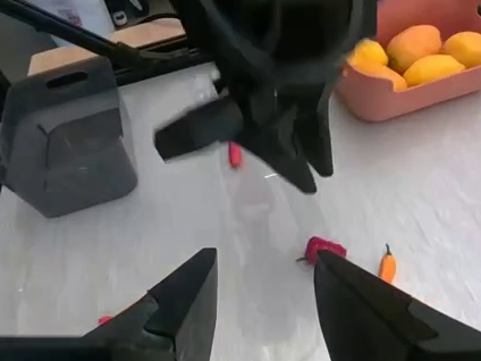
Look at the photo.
Determine the length of the yellow lemon near (415, 43).
Answer: Approximately 67 mm.
